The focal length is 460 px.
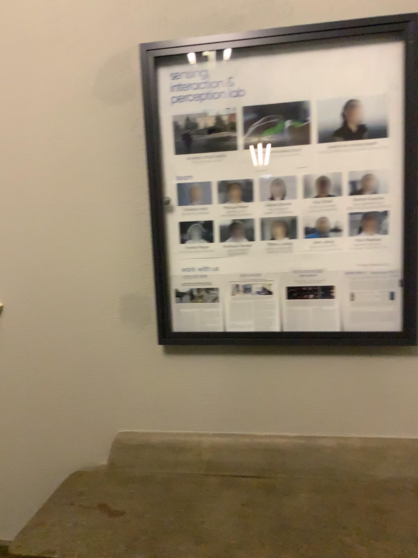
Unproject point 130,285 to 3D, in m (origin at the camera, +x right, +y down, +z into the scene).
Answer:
(-0.31, 0.05, 1.86)

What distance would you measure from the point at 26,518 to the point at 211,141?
1830 millimetres

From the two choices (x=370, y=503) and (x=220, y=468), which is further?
(x=220, y=468)

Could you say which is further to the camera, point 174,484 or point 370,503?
point 174,484

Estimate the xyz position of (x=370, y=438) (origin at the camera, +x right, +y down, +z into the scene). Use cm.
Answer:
(62, 63, 176)

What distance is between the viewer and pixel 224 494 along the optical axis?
5.52 ft

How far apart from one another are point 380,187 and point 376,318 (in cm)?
47

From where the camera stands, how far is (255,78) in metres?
1.68

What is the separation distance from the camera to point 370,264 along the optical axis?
1.69 metres

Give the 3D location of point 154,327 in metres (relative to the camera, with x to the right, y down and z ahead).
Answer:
(-0.22, 0.22, 1.86)

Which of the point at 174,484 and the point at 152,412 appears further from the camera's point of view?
the point at 152,412

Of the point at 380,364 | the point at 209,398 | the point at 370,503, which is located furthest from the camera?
the point at 209,398

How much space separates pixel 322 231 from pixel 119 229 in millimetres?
787

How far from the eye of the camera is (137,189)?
1.81m

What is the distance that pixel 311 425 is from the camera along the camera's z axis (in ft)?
5.94

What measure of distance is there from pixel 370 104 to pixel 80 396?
1.61 metres

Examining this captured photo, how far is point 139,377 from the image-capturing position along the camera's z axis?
1.91 meters

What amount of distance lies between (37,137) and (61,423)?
120cm

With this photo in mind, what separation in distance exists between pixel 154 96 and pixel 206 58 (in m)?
0.23

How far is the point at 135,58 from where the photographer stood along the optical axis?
68.5 inches

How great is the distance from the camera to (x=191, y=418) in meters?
1.89

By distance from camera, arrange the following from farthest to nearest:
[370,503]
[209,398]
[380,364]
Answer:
[209,398] → [380,364] → [370,503]

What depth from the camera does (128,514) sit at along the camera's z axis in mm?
1602
